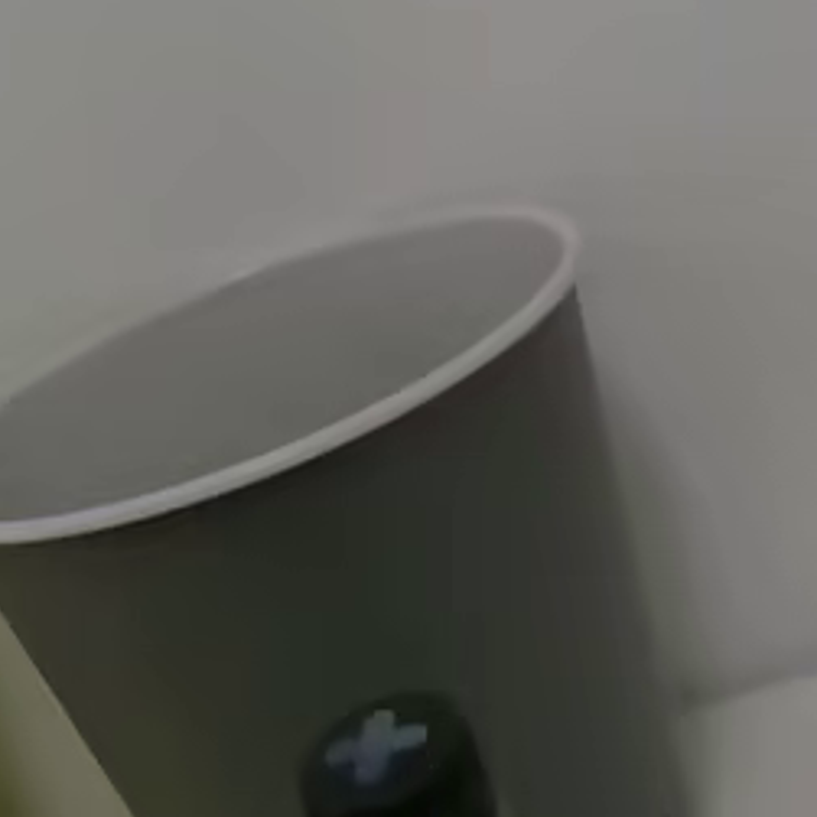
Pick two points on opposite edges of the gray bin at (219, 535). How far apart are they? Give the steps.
Actual size ≈ 16.6 cm
Edges: (63, 704), (634, 586)
Size in the image = √((634 - 63)² + (704 - 586)²) = 583 px
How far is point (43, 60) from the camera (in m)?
0.47
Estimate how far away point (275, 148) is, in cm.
46.8
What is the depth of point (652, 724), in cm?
39.3
